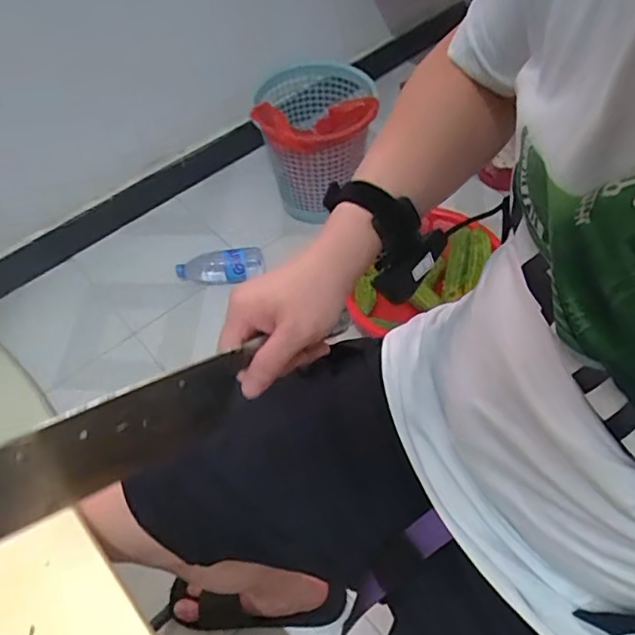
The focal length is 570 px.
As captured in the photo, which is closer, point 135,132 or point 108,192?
point 135,132

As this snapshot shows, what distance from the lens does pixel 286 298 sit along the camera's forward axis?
0.396m

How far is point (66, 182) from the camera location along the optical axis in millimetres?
1159

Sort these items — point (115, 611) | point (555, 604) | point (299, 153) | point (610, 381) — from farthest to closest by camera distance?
point (299, 153) > point (115, 611) > point (555, 604) > point (610, 381)

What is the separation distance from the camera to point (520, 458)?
0.361 metres

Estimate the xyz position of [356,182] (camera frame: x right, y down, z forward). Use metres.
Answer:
(0.029, -0.102, 0.429)

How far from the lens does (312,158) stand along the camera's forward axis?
112.2 cm

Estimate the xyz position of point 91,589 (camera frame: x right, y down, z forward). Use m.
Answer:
(-0.186, 0.224, 0.467)

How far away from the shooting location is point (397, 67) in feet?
5.027

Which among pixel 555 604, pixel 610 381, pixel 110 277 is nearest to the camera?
pixel 610 381

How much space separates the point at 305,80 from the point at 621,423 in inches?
42.79

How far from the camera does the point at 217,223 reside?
1483 mm

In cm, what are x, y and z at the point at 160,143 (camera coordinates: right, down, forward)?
(-33.6, -37.2, 121.0)

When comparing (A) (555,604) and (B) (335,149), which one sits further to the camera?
(B) (335,149)

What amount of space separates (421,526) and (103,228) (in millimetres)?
1083

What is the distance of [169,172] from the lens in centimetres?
129.7

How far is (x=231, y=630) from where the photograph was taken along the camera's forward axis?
876 mm

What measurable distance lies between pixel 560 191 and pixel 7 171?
105.8 centimetres

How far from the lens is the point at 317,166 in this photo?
1145mm

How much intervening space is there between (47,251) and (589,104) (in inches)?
47.25

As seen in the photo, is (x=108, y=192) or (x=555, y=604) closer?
(x=555, y=604)

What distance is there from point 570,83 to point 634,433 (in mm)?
173

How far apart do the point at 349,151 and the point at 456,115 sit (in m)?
0.742
